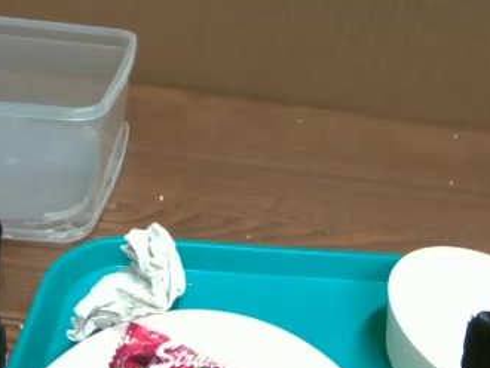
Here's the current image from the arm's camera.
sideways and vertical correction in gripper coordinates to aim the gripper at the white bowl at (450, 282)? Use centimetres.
To center the white bowl at (450, 282) on the tool axis, the gripper moves 13.0 cm to the right and 12.2 cm down.
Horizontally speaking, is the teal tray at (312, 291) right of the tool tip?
yes
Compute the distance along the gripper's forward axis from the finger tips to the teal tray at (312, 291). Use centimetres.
18.7 cm ahead.
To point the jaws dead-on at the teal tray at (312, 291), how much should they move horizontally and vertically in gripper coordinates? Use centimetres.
To line the gripper up with the teal tray at (312, 291) in its own frame, it should move 5.3 cm to the right and 15.5 cm down.
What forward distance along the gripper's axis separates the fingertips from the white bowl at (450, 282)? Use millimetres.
Approximately 158 mm.
